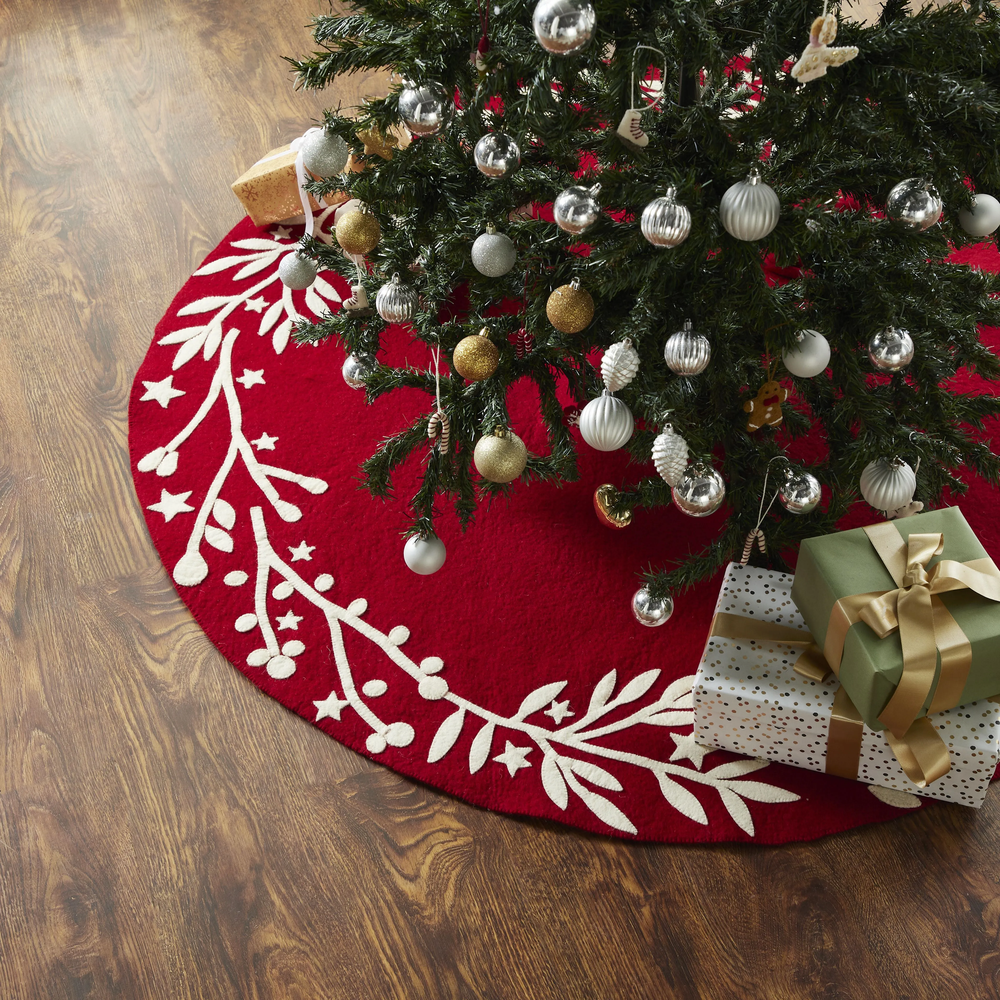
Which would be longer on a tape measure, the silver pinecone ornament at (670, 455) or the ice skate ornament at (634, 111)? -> The ice skate ornament.
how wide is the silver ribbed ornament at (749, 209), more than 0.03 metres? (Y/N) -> Y.
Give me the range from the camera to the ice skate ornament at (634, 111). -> 1.4 metres.
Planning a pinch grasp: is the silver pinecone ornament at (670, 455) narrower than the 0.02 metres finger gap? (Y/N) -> N.
